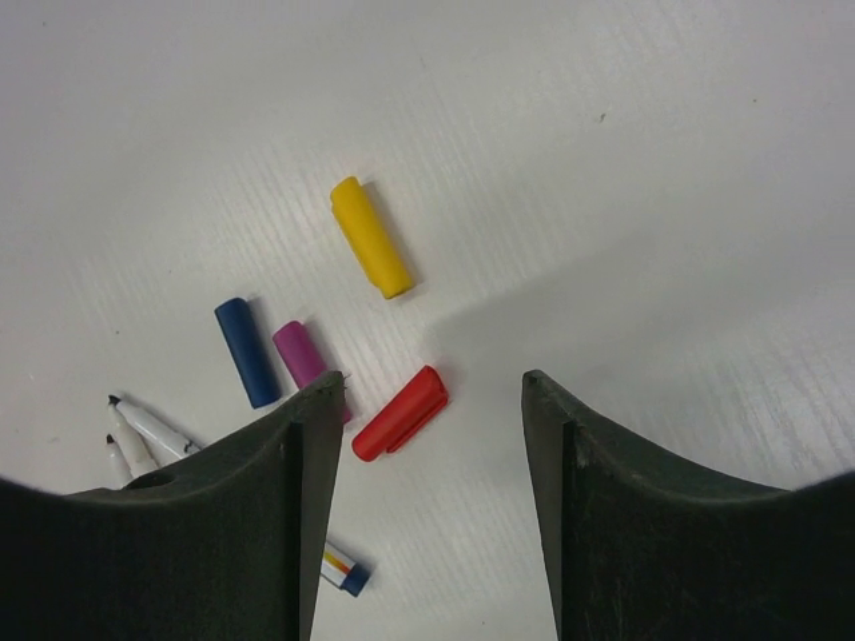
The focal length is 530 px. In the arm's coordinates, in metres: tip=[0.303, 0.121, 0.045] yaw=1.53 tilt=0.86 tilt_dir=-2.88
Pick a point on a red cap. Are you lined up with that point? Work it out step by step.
Red cap: at (401, 411)
Where the gripper would land if it went straight down: (463, 365)
Gap right in the image ≈ -0.020 m
Gap up in the image ≈ -0.016 m
Image right, in the arm's axes = (cos(yaw), sin(yaw)) = (cos(1.53), sin(1.53)) = (0.041, 0.999)
Image up, in the arm's axes = (-sin(yaw), cos(yaw)) = (-0.999, 0.041)
Move = gap right * image right + gap up * image up = -0.020 * (0.041, 0.999) + (-0.016) * (-0.999, 0.041) = (0.015, -0.021) m
Target = tip + move = (0.303, 0.121) + (0.015, -0.021) = (0.318, 0.100) m
Length of the move = sqrt(0.015^2 + (-0.021)^2) = 0.026 m
Lined up (within 0.02 m)? 0.026 >= 0.02, so no
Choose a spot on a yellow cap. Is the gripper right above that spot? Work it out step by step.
Yellow cap: at (370, 237)
Where the gripper would land if it went straight down: (463, 365)
Gap right in the image ≈ -0.029 m
Gap up in the image ≈ 0.043 m
Image right, in the arm's axes = (cos(yaw), sin(yaw)) = (cos(1.53), sin(1.53)) = (0.041, 0.999)
Image up, in the arm's axes = (-sin(yaw), cos(yaw)) = (-0.999, 0.041)
Move = gap right * image right + gap up * image up = -0.029 * (0.041, 0.999) + 0.043 * (-0.999, 0.041) = (-0.044, -0.027) m
Target = tip + move = (0.303, 0.121) + (-0.044, -0.027) = (0.259, 0.094) m
Length of the move = sqrt((-0.044)^2 + (-0.027)^2) = 0.052 m
Lined up (within 0.02 m)? 0.052 >= 0.02, so no
